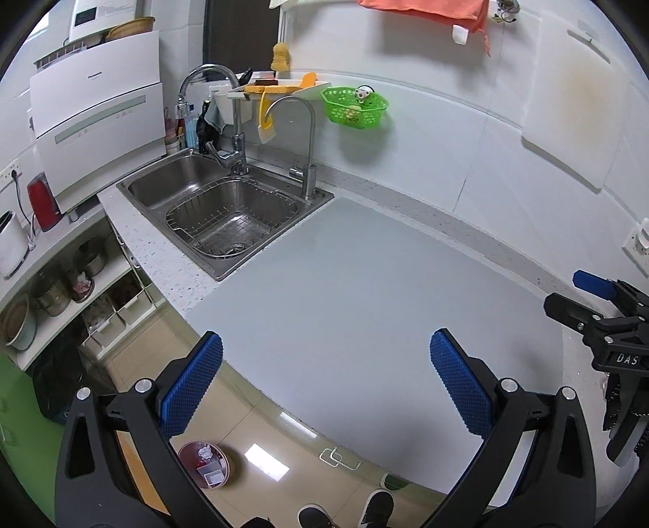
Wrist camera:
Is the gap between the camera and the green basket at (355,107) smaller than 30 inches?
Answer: yes
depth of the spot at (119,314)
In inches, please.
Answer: 38.1 inches
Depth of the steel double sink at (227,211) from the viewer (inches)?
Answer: 29.9 inches
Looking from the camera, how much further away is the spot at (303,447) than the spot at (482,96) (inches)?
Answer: 19.6 inches
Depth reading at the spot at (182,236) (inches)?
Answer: 20.6 inches
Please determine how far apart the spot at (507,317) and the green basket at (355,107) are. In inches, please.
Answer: 22.0 inches
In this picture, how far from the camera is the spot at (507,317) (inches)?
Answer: 16.5 inches
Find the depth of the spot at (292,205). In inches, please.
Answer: 25.6 inches
